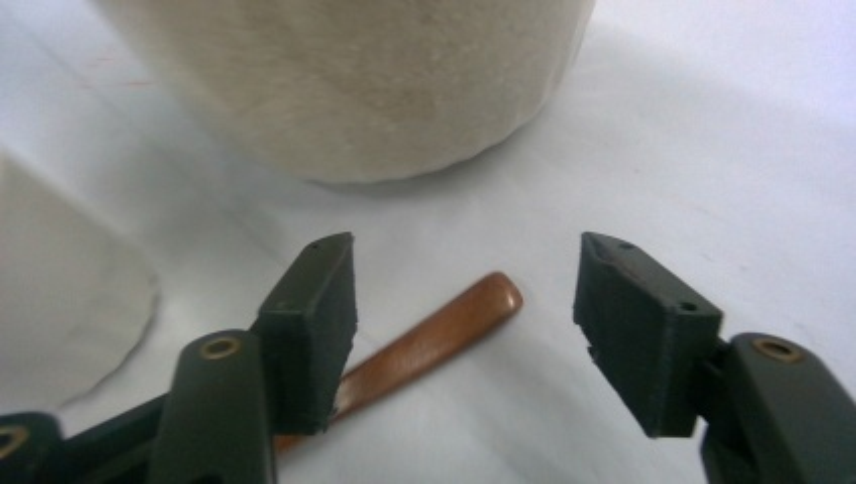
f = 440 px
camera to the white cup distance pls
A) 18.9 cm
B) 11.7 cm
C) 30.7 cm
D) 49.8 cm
B
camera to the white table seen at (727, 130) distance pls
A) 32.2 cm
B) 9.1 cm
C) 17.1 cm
C
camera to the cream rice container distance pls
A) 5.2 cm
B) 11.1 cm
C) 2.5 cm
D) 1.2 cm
B
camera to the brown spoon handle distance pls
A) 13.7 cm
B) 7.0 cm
A
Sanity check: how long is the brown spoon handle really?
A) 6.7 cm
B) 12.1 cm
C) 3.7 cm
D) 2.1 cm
A
